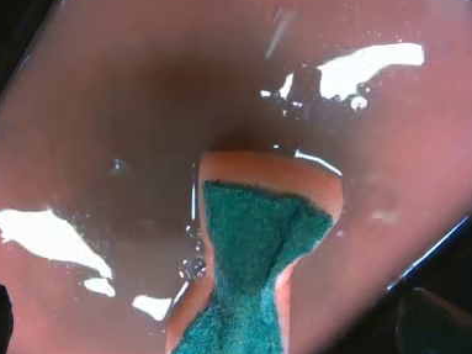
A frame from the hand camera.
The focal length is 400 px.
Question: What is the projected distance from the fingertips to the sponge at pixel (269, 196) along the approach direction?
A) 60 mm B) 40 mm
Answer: B

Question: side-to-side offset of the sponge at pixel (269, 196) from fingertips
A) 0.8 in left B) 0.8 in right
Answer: B

